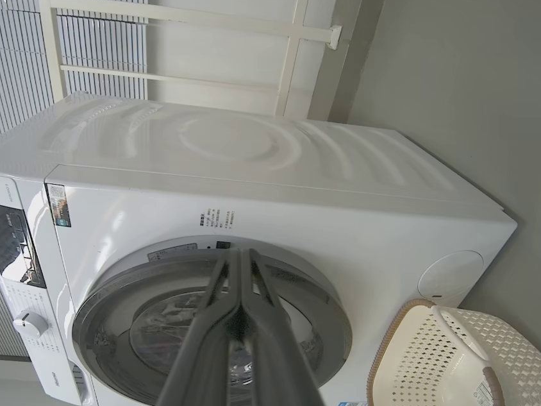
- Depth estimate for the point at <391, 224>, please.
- ~46.5 centimetres
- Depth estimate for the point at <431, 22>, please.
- ~74.7 centimetres
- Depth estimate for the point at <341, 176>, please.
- ~51.5 centimetres
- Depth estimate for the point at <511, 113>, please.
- ~54.9 centimetres
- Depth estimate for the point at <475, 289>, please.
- ~58.6 centimetres
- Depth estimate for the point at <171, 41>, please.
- ~106.1 centimetres
